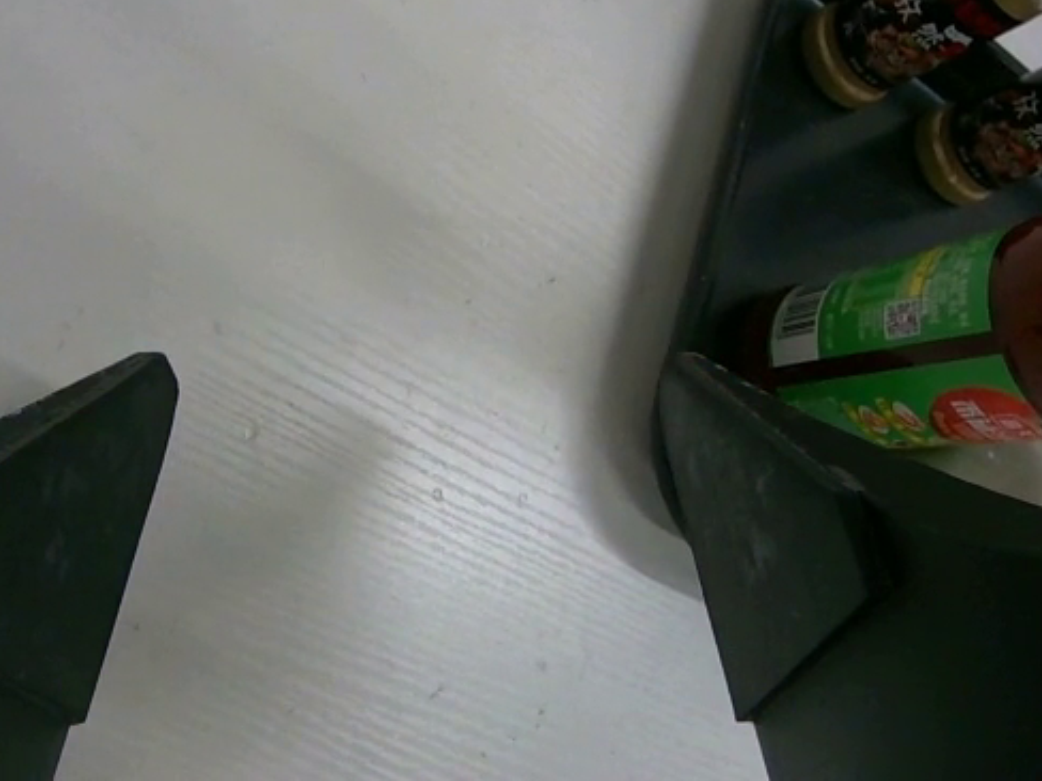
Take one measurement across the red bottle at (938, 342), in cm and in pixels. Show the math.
Physical size ≈ 4.9 cm
Edge pixels: (934, 251), (944, 442)
Size in the image = √((944 - 934)² + (442 - 251)²) = 191 px
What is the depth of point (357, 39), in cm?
22.6
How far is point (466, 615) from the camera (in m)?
0.202
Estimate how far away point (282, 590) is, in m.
0.184
